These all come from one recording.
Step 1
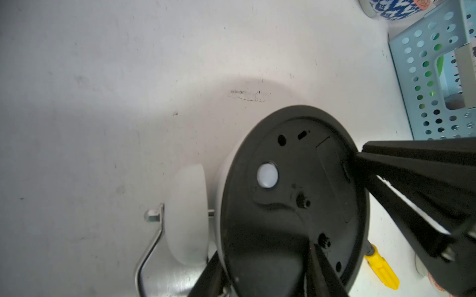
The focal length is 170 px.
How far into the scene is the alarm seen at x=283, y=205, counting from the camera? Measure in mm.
92 millimetres.
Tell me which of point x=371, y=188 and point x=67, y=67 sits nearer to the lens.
Point x=67, y=67.
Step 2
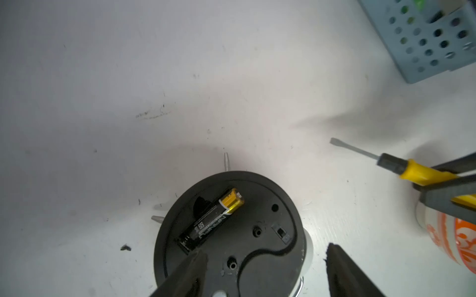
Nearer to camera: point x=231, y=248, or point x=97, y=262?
Point x=231, y=248.
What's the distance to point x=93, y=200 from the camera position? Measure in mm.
164 millimetres.
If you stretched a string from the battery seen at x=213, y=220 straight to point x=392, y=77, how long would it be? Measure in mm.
308 millimetres.
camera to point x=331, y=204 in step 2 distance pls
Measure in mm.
218 millimetres.
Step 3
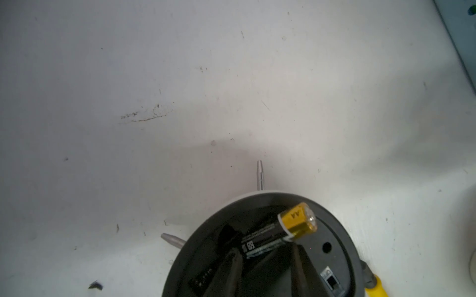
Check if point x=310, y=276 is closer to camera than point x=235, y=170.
Yep.
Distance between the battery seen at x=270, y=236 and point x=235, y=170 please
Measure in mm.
64 millimetres.
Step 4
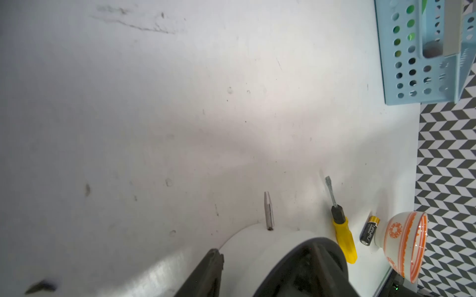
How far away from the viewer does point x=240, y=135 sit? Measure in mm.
134 millimetres.
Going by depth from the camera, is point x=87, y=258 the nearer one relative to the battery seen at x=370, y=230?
Yep.
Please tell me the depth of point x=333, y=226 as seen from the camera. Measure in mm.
230 millimetres.
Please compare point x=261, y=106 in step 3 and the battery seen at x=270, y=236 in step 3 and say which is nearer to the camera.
The battery seen at x=270, y=236 in step 3.
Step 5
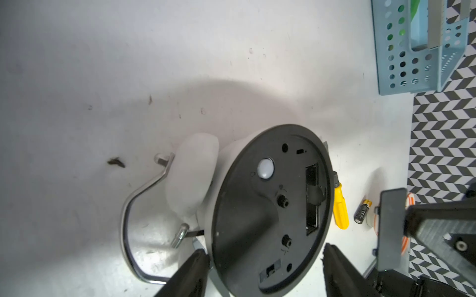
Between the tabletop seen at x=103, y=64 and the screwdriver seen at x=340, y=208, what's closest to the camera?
The tabletop.
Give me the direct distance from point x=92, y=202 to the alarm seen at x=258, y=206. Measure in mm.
103 millimetres.
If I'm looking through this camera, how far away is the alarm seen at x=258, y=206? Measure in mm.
113 millimetres.
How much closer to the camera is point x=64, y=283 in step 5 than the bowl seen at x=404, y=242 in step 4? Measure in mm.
152 millimetres.
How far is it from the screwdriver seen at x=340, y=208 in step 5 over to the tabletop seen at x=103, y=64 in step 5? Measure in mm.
304 millimetres.
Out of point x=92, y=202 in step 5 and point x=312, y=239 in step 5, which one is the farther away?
Point x=312, y=239 in step 5.
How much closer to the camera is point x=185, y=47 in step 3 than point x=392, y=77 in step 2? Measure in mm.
101 millimetres.
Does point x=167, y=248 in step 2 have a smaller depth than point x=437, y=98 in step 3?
Yep.
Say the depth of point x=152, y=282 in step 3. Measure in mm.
134 millimetres.
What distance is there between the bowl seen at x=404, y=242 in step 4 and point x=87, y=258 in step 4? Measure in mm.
369 millimetres.
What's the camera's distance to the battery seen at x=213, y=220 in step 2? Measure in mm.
135 millimetres.
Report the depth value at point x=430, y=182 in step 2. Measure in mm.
139 millimetres.
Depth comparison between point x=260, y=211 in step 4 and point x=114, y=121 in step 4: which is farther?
Point x=260, y=211 in step 4.
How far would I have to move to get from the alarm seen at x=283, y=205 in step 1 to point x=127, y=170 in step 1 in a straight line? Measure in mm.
94 millimetres.
